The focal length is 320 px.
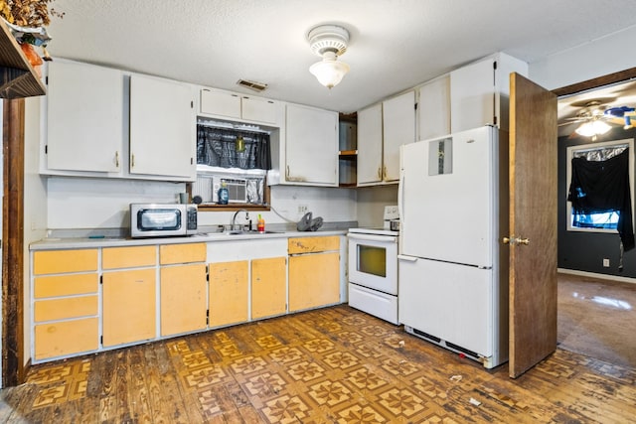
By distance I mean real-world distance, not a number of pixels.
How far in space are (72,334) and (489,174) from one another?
3.30 m

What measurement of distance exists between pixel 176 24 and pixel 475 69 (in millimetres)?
2314

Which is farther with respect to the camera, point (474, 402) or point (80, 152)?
point (80, 152)

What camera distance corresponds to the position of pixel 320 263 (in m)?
3.64

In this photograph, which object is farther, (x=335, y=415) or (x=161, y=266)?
(x=161, y=266)

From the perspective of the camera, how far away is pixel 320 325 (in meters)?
3.17

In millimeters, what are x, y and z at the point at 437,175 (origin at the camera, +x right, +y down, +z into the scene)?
(983, -302, 2654)

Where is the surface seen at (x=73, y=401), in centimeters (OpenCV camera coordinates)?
(-145, 113, 192)

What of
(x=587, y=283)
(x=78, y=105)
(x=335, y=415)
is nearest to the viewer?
(x=335, y=415)

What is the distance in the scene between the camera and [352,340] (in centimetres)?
280

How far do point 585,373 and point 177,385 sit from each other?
2.76 metres

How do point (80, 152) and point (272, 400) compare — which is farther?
point (80, 152)

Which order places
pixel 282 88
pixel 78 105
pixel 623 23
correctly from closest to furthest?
pixel 623 23, pixel 78 105, pixel 282 88

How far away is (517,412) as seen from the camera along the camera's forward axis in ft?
5.91

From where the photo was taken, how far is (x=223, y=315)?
120 inches

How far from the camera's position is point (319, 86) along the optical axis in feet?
10.8

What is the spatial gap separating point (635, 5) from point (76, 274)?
4.13m

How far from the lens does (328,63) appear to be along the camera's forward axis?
2.31m

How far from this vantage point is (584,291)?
448 centimetres

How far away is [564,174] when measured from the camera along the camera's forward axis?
18.7 feet

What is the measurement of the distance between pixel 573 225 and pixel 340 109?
15.5 feet

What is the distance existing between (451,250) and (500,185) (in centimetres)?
60

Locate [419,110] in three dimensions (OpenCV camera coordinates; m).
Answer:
(1.01, -1.01, 3.22)
